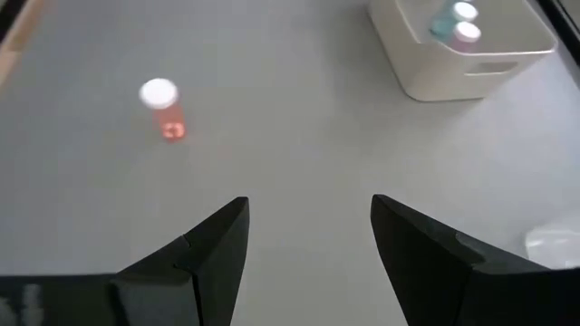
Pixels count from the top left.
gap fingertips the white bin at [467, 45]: 12.4 in
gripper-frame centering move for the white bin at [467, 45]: right: 7.3 in, up: 2.4 in
